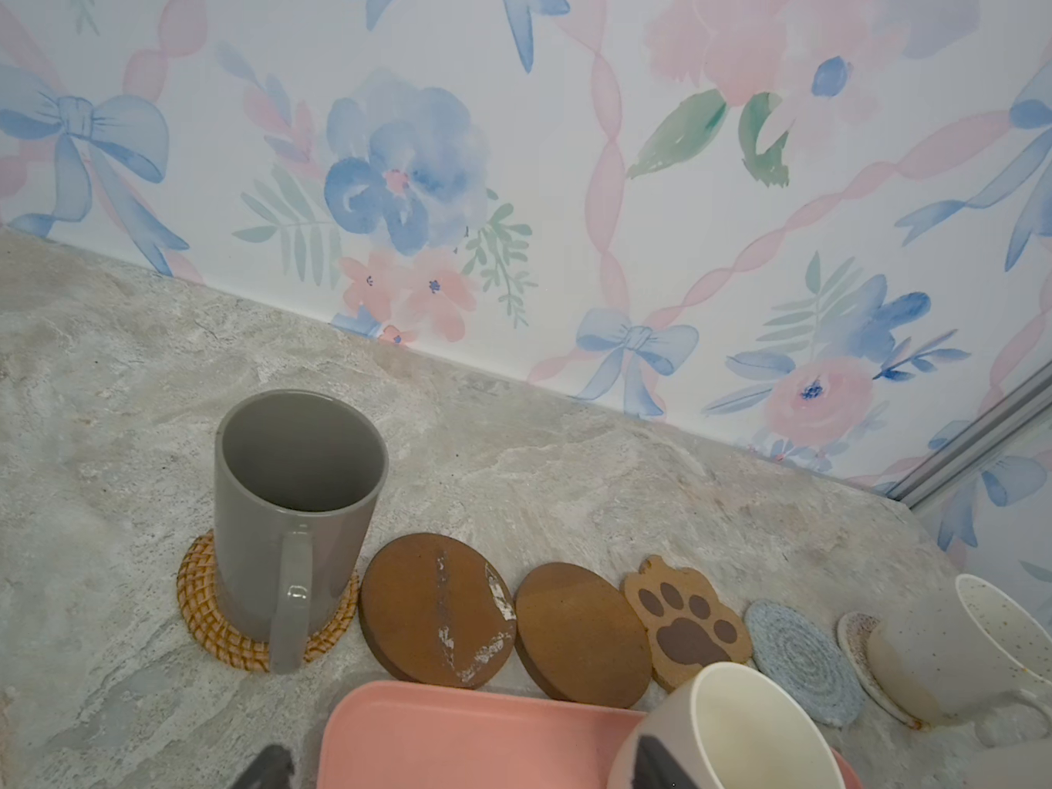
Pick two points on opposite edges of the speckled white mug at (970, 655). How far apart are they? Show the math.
Real span ~ 11.2 cm
Opposite edges: (965, 720), (977, 577)
Span in pixels = sqrt((977 - 965)**2 + (720 - 577)**2) = 144 px
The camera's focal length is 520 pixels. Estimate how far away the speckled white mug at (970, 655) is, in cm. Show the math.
Distance = focal length * real span / span in pixels = 520 * 11.2 / 144 = 40.4 cm
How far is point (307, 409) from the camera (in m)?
0.277
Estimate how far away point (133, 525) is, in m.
0.324
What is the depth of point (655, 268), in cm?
54.7
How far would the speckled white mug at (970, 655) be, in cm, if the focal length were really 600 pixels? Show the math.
Distance = focal length * real span / span in pixels = 600 * 11.2 / 144 = 46.7 cm
